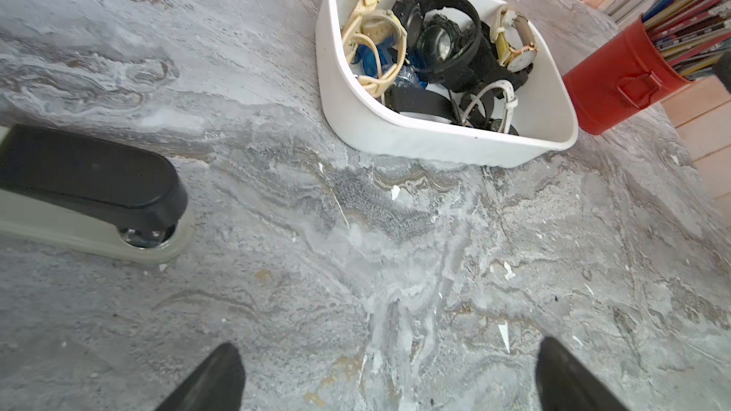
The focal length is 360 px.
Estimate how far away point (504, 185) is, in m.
0.345
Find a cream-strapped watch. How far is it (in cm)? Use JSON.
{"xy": [516, 58], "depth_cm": 33.0}
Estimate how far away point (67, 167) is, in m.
0.142
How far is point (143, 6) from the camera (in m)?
0.247
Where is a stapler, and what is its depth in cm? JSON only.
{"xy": [63, 189], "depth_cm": 13.8}
